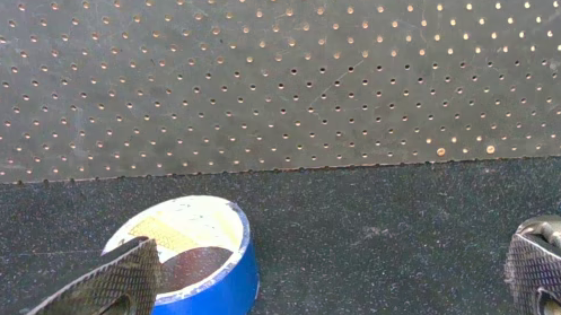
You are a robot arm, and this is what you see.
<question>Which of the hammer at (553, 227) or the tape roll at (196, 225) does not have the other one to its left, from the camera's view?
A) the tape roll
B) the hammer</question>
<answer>A) the tape roll</answer>
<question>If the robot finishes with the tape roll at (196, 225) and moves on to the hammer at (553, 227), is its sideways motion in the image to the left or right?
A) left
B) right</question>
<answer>B) right</answer>
